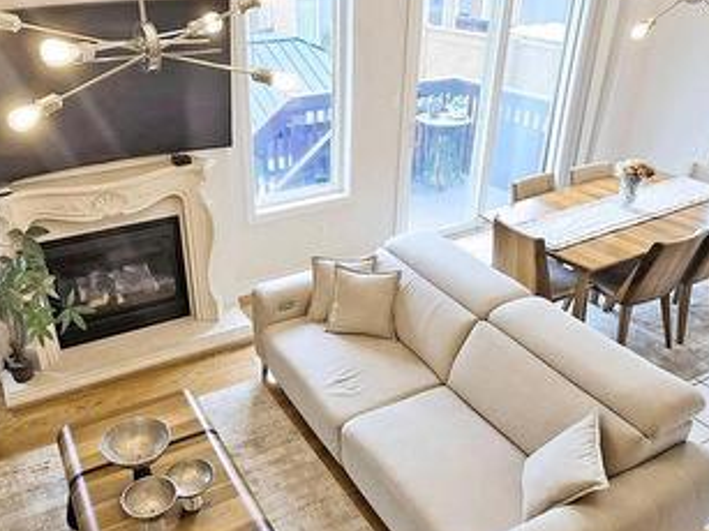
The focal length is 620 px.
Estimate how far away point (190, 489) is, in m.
2.27
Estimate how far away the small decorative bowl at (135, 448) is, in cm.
235.7
